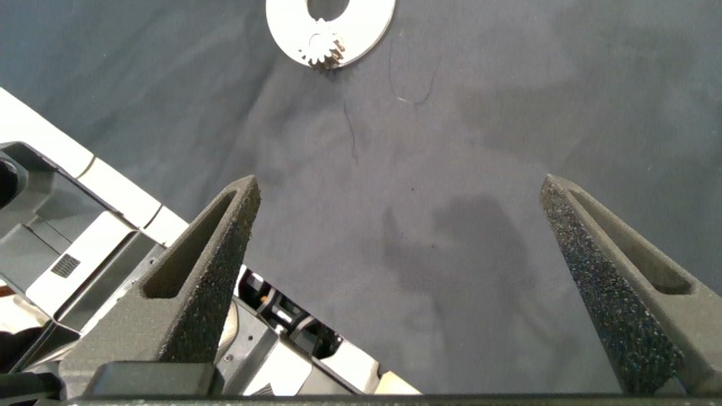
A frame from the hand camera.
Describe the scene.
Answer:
Two dark, speckled gripper fingers reach in over a dark grey surface. At the top is a pale ring-shaped piece with a small toothed part at its edge. Along the lower left is some white and grey equipment with openings in it.
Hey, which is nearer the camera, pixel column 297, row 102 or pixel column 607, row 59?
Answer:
Pixel column 607, row 59.
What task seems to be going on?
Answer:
Possibly handling or assembling gear parts
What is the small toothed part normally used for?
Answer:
It looks like a gear, which is normally used to pass turning motion to another part.
